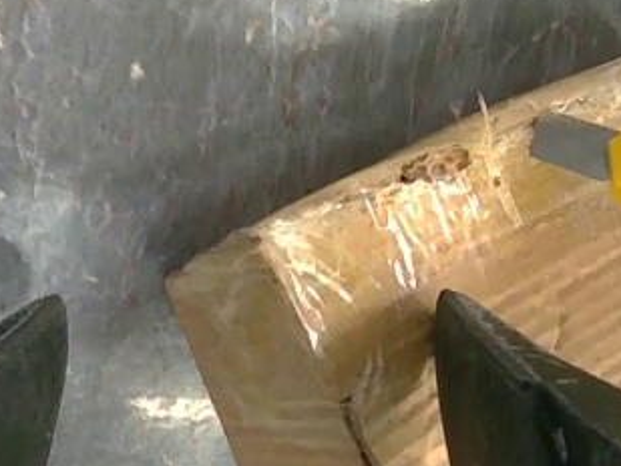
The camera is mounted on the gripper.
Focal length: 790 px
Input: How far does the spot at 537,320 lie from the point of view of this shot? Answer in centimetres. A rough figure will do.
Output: about 17 centimetres
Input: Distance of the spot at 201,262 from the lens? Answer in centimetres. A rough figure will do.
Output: about 15 centimetres
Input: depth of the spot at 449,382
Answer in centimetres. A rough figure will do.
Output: about 14 centimetres
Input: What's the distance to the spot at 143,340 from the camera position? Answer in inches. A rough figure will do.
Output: about 7 inches
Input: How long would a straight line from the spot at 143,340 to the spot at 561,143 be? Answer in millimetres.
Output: about 101 millimetres
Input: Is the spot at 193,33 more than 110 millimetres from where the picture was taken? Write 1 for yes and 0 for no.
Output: 1
